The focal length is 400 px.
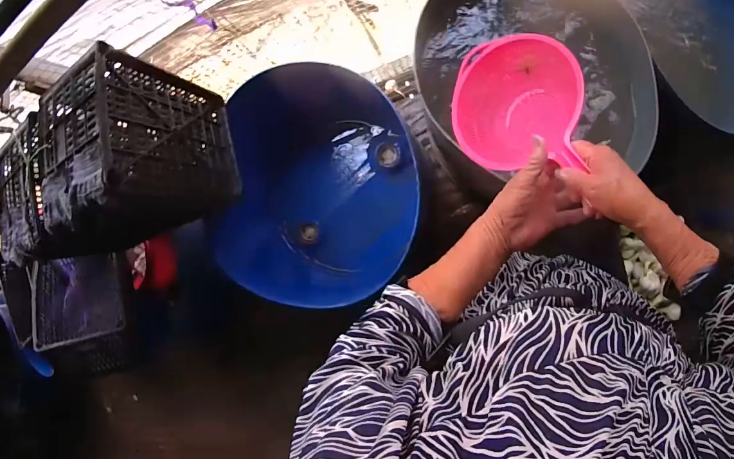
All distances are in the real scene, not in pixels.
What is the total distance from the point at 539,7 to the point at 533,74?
0.518 meters

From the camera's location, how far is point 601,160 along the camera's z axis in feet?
1.134

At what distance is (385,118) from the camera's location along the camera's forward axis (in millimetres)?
1268

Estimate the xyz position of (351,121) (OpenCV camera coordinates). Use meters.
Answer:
(-0.050, -0.357, 1.274)

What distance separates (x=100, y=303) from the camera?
992mm

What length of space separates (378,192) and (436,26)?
1.826 ft

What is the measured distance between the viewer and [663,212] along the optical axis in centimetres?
29.6

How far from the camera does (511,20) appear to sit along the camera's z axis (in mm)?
863

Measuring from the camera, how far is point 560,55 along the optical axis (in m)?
0.420

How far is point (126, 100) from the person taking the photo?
0.593 m

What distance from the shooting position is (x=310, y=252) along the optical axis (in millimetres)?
1287

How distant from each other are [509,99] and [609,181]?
0.850ft

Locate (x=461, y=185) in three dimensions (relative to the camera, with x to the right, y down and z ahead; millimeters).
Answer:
(301, -138, 1221)

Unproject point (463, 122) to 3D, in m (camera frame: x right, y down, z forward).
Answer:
(0.141, -0.154, 0.547)

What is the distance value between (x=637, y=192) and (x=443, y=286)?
0.218m

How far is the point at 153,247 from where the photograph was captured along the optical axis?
116.6cm
